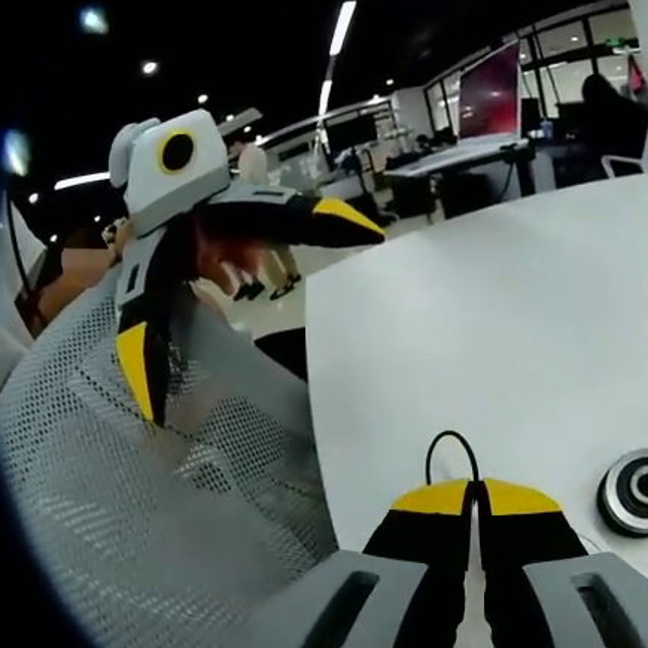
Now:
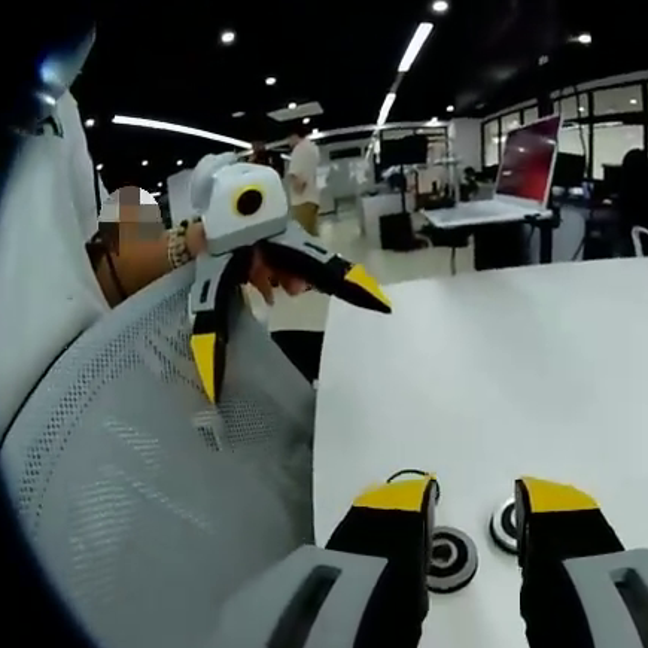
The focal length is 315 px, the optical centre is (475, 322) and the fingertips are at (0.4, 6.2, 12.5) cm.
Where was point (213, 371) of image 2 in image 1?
[146, 374]
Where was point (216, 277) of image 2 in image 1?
[146, 259]
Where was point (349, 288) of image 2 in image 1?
[321, 225]
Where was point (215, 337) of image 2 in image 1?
[145, 328]
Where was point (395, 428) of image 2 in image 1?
[408, 396]
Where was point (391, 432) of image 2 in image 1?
[404, 403]
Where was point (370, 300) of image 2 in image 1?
[350, 229]
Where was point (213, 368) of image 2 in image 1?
[145, 370]
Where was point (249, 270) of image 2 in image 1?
[195, 258]
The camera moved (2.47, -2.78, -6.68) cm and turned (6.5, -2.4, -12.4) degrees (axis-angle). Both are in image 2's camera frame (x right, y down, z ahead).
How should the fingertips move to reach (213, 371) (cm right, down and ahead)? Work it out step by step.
Match in image 1: (146, 374)
Lens distortion: too large to triangulate
Depth by eye ~ 14.7 cm
Right of the camera ~ -16.6 cm
Down from the camera ~ 3.1 cm
From the fingertips = (right, down, depth) - fingertips = (-16.6, 3.1, 14.7) - (0.4, 6.2, 12.5) = (-17.0, -3.1, 2.2) cm
Would the fingertips close on that exact spot? no
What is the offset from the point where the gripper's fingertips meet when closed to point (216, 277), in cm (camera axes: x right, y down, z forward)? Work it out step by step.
Match in image 1: (146, 259)
Lens distortion: too large to triangulate
Depth by eye ~ 17.7 cm
Right of the camera ~ -19.6 cm
Down from the camera ~ -3.4 cm
From the fingertips = (right, down, depth) - fingertips = (-19.6, -3.4, 17.7) - (0.4, 6.2, 12.5) = (-20.0, -9.6, 5.2) cm
Would the fingertips close on that exact spot? no
